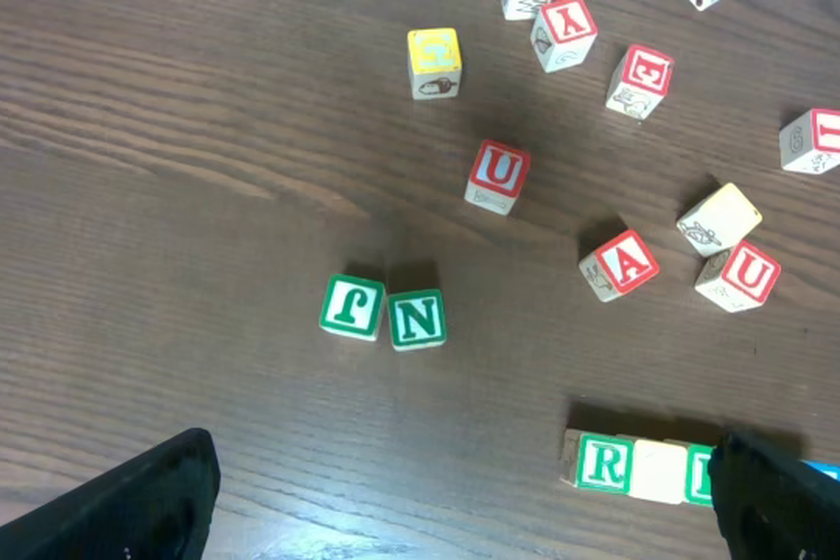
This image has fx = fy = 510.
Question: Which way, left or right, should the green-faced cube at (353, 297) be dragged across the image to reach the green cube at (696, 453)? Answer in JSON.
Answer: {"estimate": "right"}

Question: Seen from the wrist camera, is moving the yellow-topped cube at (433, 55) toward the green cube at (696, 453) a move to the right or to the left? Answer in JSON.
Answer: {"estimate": "right"}

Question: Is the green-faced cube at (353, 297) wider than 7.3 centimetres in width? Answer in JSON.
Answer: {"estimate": false}

